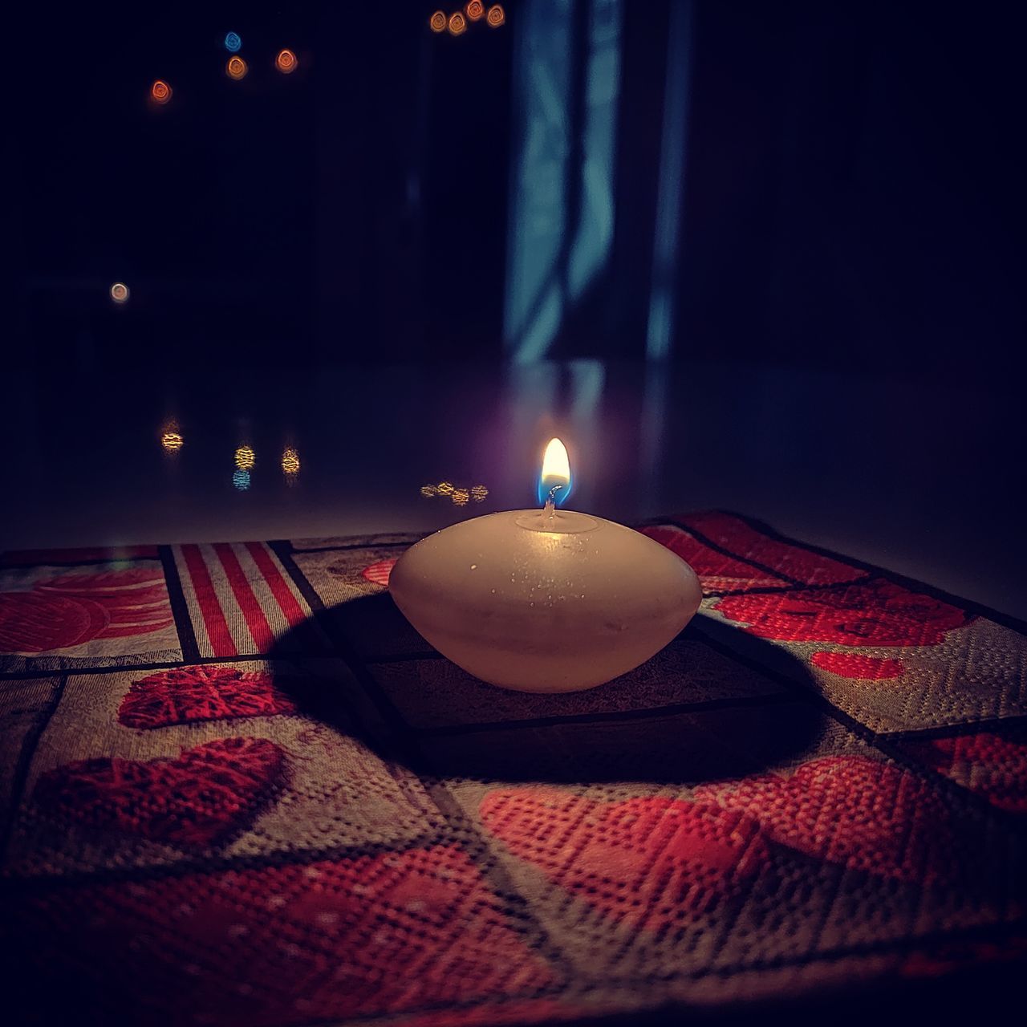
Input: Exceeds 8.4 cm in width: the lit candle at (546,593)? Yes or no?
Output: No
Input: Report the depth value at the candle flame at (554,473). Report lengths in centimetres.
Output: From the lens, the candle flame at (554,473) is about 25.2 cm away.
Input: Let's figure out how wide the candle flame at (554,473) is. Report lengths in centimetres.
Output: A gripper closing on the candle flame at (554,473) needs an opening of about 0.5 cm.
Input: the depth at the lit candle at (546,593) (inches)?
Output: The estimated depth of the lit candle at (546,593) from the camera is 8.9 in.
